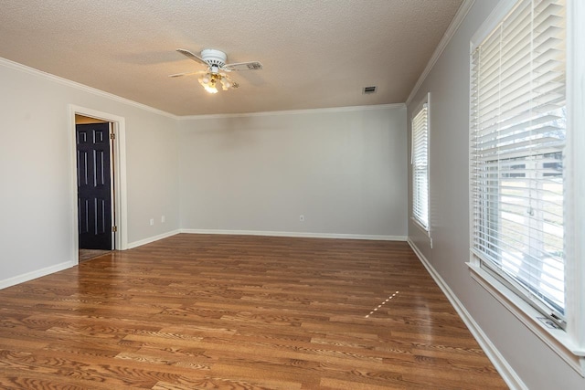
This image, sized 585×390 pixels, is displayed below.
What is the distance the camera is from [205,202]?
20.5ft

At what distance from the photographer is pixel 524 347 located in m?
1.50

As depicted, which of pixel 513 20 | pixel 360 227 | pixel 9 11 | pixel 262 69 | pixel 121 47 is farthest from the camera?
pixel 360 227

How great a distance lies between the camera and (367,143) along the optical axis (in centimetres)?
547

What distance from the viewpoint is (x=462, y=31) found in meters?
2.37

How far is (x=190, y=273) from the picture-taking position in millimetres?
3619

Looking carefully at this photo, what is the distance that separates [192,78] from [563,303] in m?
4.11

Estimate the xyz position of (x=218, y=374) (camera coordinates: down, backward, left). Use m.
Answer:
(1.07, -1.73, 0.44)

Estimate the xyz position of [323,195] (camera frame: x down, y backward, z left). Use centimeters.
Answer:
(2, -569, -60)

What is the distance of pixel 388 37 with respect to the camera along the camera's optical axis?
9.02ft

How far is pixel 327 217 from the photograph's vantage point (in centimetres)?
570

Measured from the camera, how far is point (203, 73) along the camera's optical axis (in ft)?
11.3

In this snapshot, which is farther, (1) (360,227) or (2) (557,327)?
(1) (360,227)

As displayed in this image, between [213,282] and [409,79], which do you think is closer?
[213,282]

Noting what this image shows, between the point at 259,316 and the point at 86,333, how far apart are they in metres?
1.30

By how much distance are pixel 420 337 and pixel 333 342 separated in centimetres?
64

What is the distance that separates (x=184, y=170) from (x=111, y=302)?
3.93 meters

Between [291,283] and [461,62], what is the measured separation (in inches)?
105

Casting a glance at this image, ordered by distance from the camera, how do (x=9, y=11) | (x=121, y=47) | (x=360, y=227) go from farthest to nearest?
(x=360, y=227) → (x=121, y=47) → (x=9, y=11)

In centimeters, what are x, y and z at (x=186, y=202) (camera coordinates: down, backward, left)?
(16, -632, 233)

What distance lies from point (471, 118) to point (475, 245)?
3.08 ft

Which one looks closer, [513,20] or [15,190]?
[513,20]

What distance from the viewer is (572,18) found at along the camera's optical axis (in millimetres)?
1115
